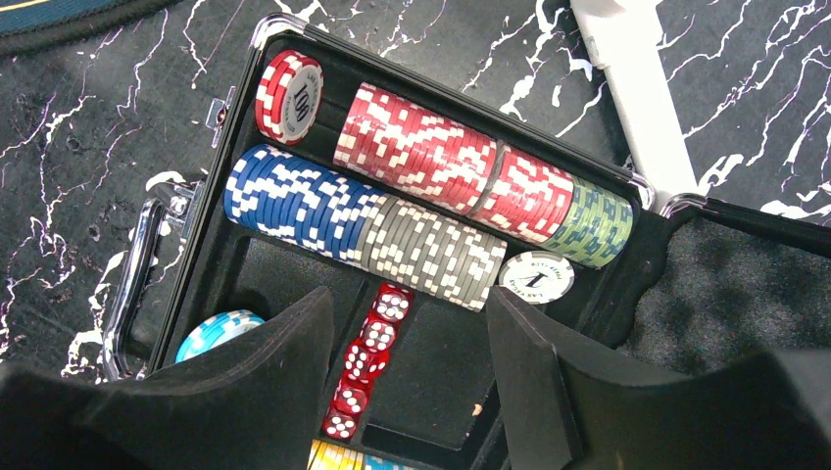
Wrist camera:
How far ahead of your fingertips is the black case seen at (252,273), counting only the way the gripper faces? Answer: 5.4 centimetres in the pointing direction.
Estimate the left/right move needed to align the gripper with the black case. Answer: Around 8.7 centimetres to the left.
